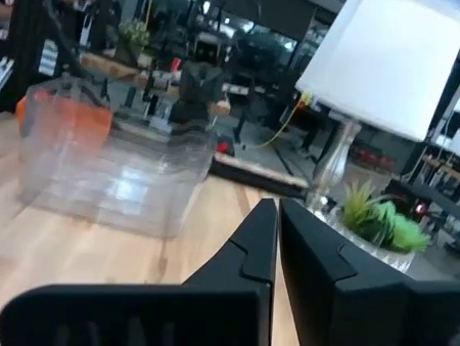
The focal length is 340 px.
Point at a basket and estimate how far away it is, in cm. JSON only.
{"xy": [115, 173], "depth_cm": 45.0}
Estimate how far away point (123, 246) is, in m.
0.447
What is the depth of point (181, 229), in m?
0.537
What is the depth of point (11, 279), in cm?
33.4
